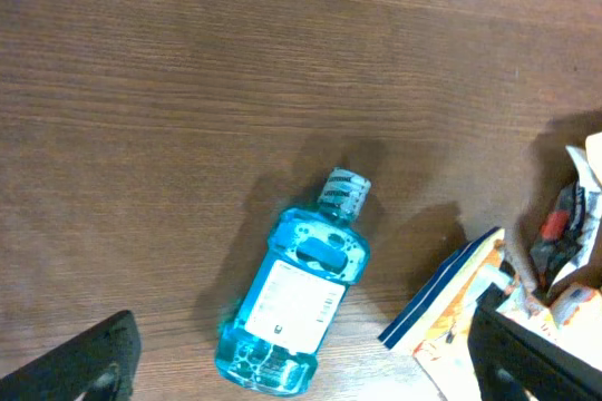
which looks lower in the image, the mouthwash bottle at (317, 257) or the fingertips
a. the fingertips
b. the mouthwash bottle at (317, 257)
a.
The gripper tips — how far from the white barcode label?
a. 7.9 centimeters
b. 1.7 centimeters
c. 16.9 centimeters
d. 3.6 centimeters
c.
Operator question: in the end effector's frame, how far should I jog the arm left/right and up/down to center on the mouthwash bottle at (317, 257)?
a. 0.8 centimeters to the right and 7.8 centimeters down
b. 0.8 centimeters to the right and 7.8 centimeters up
a.
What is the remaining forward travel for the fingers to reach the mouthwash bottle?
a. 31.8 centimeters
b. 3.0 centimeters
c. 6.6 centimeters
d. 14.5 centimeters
d.
